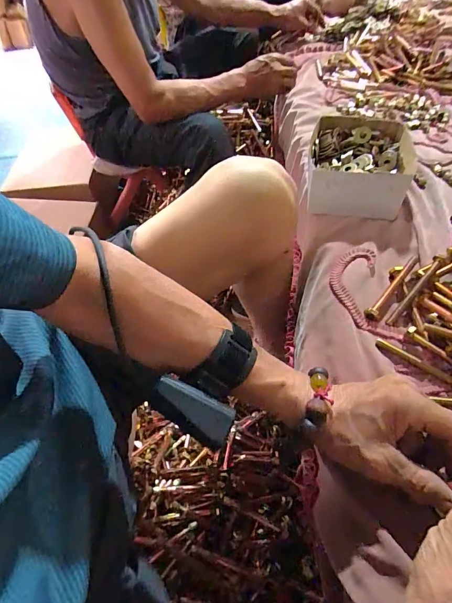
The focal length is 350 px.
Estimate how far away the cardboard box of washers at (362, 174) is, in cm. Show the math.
Edges: (308, 167), (416, 167)
Real size: about 16.4 cm
Size in pixels = 416 - 308 = 108 px
Depth = focal length * real size / size in pixels = 350 * 16.4 / 108 = 53.1 cm
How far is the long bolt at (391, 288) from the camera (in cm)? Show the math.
Edges: (417, 257), (367, 318)
Real size: about 9.4 cm
Size in pixels = sqrt((417 - 367)^2 + (318 - 257)^2) = 79 px
Depth = focal length * real size / size in pixels = 350 * 9.4 / 79 = 41.6 cm
